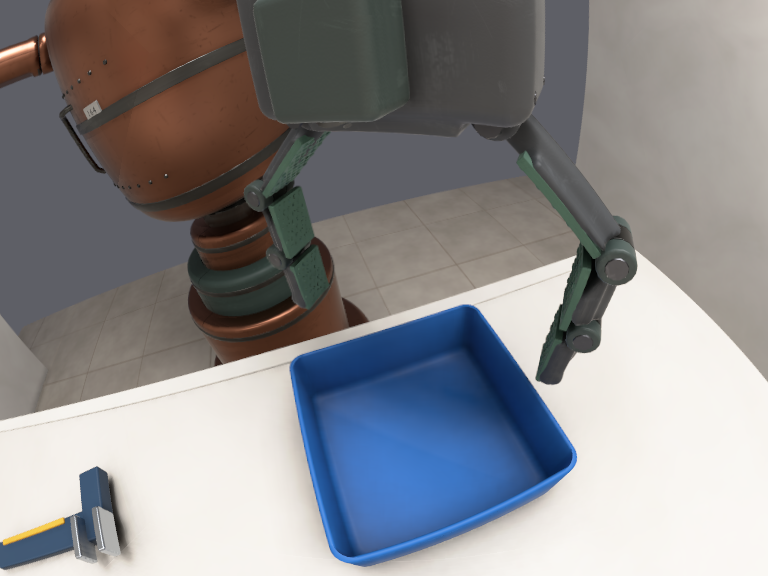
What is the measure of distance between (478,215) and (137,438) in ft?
5.812

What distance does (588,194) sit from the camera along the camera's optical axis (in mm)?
99

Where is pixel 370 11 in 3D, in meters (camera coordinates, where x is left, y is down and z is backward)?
(0.003, -0.057, -0.056)

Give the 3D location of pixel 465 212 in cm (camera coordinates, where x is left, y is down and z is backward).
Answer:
(-43.6, -40.4, -179.7)

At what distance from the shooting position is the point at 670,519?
0.438ft

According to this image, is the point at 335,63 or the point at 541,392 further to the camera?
the point at 541,392

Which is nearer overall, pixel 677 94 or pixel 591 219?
pixel 591 219

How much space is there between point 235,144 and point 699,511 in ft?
2.100

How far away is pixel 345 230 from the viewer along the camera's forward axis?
5.820 feet

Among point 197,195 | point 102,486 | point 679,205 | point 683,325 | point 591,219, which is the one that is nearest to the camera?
point 591,219

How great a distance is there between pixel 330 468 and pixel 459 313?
134mm

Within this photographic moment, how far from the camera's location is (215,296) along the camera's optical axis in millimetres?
654

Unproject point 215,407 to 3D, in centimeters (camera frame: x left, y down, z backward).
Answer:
(13.4, 9.5, -24.3)

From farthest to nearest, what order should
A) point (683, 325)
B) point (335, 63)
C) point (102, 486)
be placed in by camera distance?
point (683, 325), point (102, 486), point (335, 63)

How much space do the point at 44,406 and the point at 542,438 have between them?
77.89 inches

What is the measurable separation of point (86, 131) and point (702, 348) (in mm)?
809

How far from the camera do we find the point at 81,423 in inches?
8.93

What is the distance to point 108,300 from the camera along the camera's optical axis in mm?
1573

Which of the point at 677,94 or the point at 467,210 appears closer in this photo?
the point at 677,94

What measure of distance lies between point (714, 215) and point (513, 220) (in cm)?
102.1

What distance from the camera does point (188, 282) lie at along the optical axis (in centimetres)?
159.6

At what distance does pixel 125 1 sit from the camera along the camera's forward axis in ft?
0.751

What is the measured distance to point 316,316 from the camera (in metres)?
0.749
